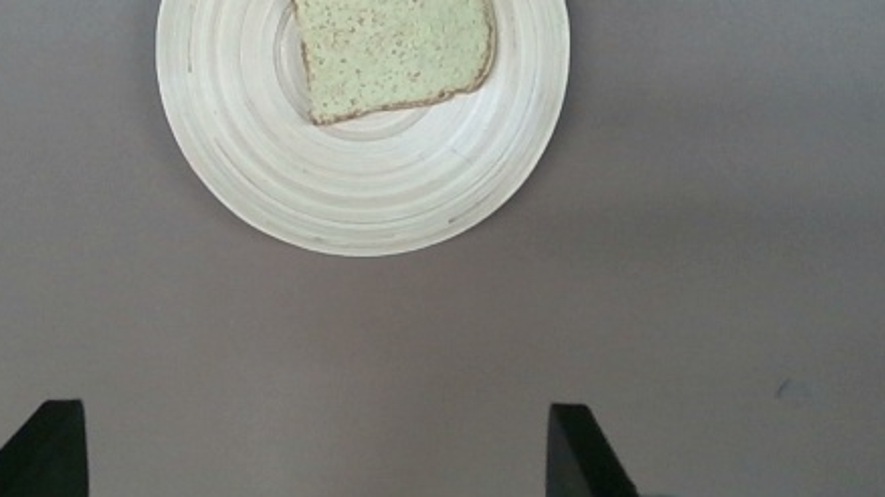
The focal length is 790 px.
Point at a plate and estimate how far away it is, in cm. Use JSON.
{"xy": [380, 184], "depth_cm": 60.7}
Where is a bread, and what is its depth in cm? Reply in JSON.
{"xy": [397, 29], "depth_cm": 57.5}
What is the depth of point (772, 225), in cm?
62.4
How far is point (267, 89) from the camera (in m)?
0.60
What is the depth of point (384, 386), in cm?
66.0
